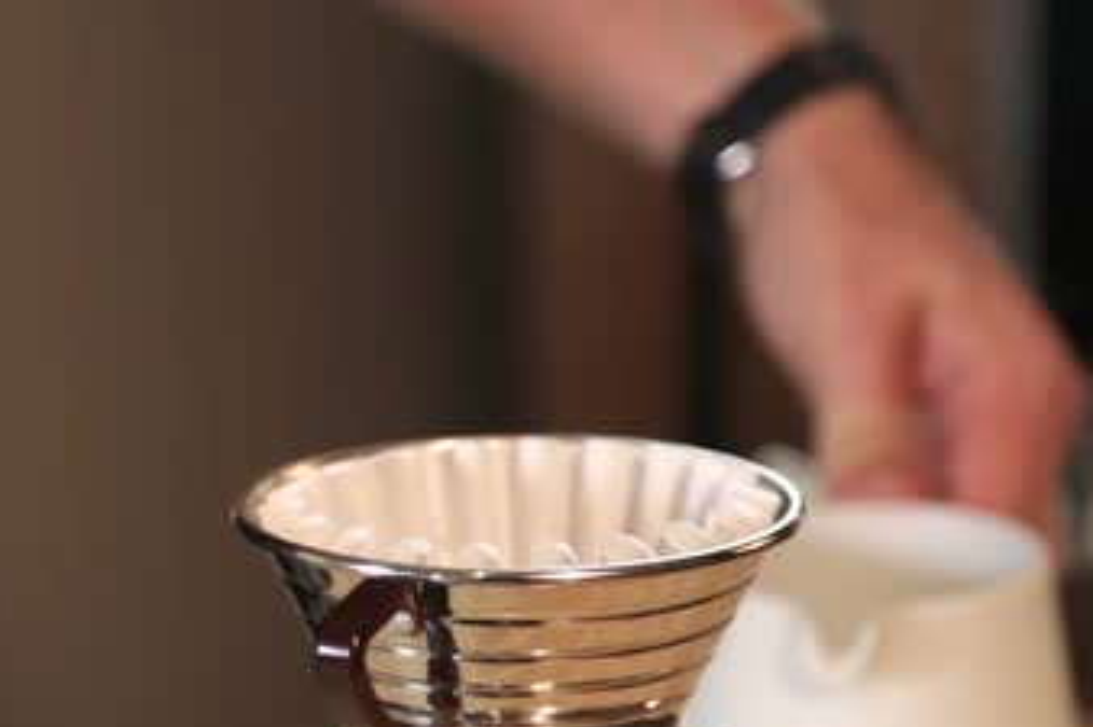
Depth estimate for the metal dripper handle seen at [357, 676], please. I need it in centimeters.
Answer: 84.5 cm.
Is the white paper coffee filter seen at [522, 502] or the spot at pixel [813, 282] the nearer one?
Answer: The white paper coffee filter seen at [522, 502].
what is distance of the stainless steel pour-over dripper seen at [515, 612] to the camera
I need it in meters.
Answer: 0.831 m.
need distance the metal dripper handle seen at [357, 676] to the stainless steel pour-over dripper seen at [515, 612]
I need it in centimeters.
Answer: 3.5 cm.
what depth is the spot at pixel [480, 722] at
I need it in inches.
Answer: 33.5 in.
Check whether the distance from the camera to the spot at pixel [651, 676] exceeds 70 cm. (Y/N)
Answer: Y.
